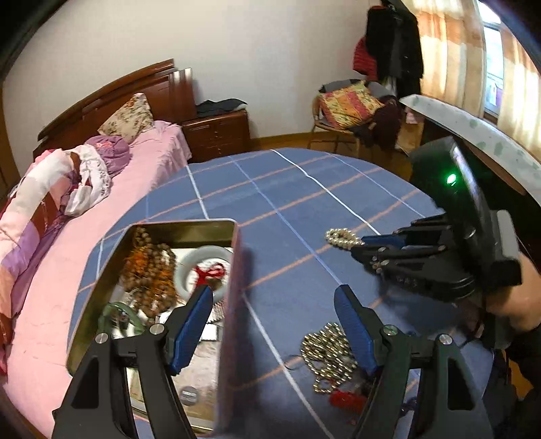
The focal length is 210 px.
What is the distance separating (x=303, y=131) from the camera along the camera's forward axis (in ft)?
6.837

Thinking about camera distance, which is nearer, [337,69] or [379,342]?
[379,342]

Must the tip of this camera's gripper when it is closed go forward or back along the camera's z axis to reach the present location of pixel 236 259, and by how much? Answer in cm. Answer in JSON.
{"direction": "forward", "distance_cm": 5.6}

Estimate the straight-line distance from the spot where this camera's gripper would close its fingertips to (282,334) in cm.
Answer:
6.9

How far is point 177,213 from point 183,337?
25.8 cm

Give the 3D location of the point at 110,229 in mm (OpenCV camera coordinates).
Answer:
(-277, -6, 276)

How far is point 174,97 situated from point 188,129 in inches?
13.33

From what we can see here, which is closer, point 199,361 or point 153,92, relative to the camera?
point 199,361

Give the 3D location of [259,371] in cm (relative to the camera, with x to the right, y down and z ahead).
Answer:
(-1.1, 11.6, 14.5)

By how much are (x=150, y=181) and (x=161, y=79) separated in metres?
1.206

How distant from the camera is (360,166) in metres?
0.365

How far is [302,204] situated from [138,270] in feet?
0.768

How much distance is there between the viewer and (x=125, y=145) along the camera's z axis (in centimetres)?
91.8

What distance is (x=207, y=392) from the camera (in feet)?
0.415

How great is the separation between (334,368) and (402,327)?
8.1 cm

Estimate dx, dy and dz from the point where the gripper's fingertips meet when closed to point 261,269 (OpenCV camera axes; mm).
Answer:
(-12, 5, 94)

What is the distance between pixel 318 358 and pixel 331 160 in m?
0.353

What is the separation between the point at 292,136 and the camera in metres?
2.080

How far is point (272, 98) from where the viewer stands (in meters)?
1.751

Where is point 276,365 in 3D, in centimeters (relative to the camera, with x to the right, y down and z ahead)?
(0.3, 11.1, 14.9)

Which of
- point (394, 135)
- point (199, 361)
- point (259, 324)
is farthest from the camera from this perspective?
point (394, 135)

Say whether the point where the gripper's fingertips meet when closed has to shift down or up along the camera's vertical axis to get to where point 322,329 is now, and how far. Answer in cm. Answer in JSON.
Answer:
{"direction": "down", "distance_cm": 5.2}

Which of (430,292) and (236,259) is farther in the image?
(236,259)

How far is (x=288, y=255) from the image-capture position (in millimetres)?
236

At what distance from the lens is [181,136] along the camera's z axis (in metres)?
1.320

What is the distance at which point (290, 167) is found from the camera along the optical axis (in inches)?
14.67

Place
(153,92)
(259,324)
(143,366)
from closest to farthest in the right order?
1. (143,366)
2. (259,324)
3. (153,92)
